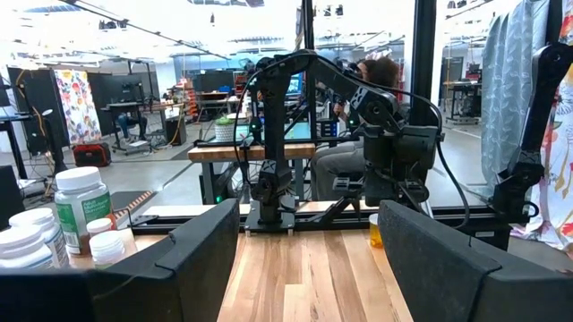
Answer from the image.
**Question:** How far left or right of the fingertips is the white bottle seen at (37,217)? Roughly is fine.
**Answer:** Left by 31 cm.

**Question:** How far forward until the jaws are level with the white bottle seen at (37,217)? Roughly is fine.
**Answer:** 20 cm.

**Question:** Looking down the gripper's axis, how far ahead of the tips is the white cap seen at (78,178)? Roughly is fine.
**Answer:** 26 cm.

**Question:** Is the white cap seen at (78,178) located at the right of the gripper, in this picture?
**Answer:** No.

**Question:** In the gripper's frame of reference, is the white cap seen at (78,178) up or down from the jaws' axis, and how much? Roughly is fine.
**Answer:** Down by 10 cm.

